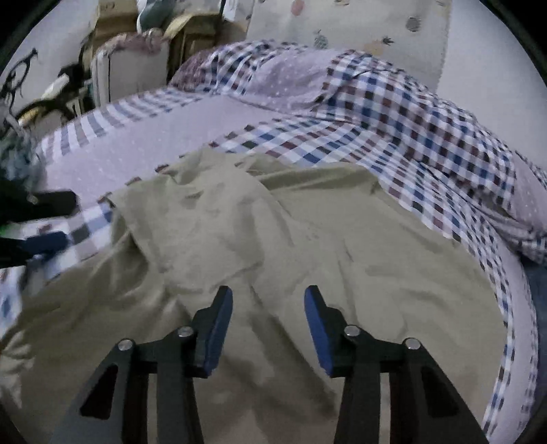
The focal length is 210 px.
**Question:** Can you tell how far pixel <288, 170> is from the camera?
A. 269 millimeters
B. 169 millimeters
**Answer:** A.

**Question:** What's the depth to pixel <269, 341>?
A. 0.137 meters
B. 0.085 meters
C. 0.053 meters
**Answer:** A.

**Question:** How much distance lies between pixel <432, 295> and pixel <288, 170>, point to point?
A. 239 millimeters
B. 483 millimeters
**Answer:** A.

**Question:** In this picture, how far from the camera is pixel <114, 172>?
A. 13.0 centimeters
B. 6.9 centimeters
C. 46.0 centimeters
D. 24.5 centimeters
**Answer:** D.

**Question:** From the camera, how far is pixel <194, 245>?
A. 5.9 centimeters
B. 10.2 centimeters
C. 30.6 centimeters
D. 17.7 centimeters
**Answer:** D.

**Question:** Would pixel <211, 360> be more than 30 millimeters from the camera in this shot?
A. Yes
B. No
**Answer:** A.

